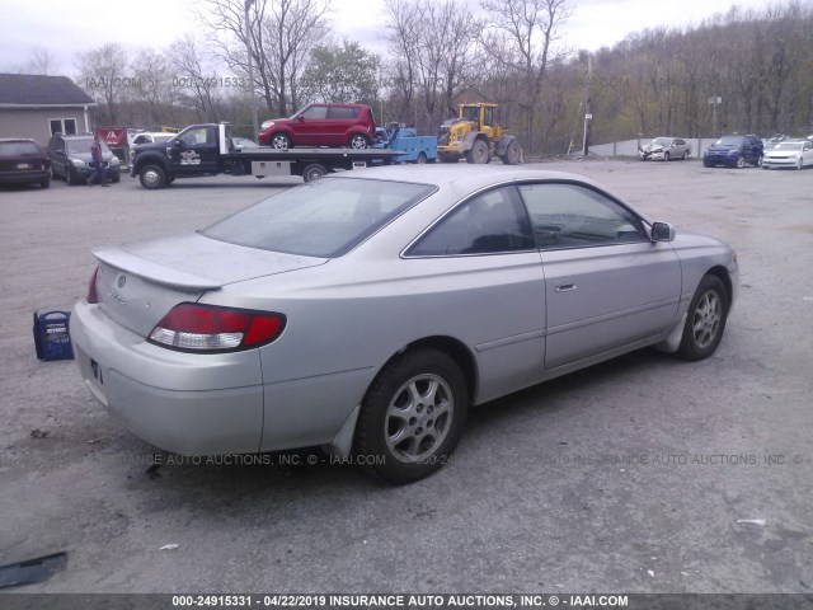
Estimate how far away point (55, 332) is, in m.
5.270
